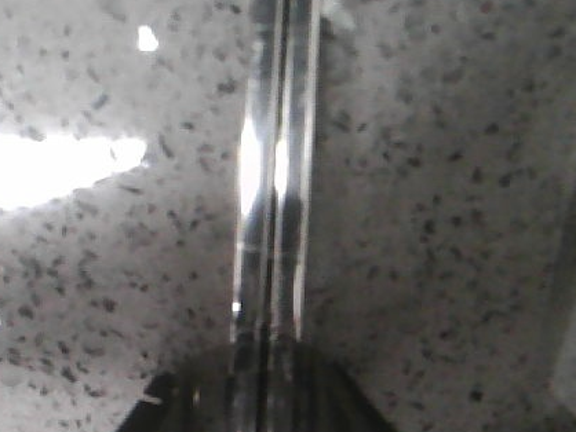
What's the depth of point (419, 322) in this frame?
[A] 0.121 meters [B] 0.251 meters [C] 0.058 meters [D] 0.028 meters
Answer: A
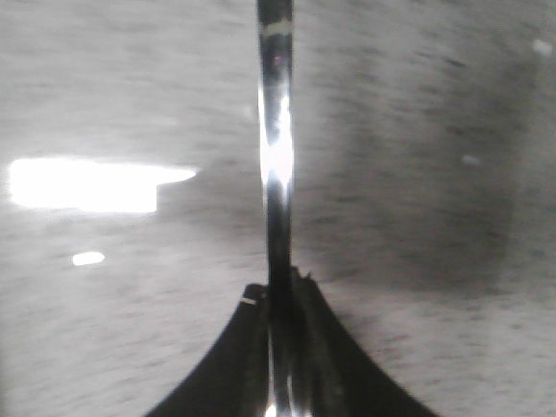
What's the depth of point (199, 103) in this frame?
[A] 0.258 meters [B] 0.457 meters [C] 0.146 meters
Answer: C
